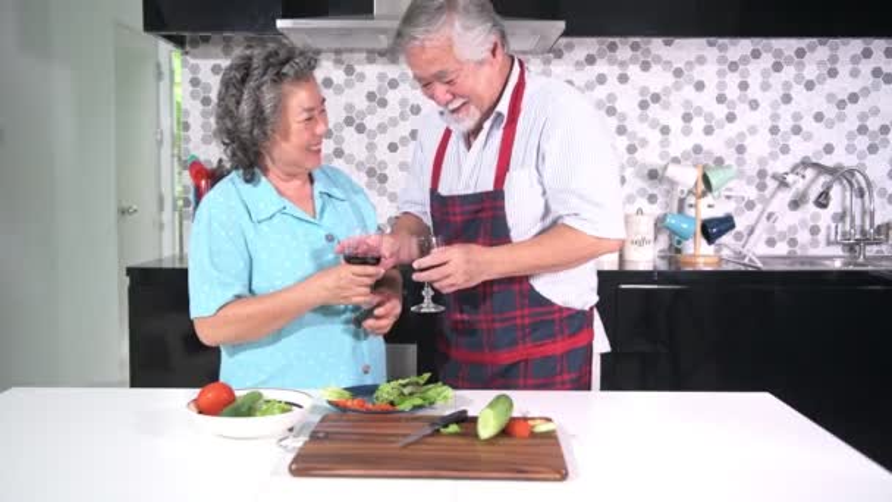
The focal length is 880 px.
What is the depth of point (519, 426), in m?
1.575
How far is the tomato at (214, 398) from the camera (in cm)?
163.4
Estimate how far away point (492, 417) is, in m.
1.546
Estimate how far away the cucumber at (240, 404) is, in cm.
164.2
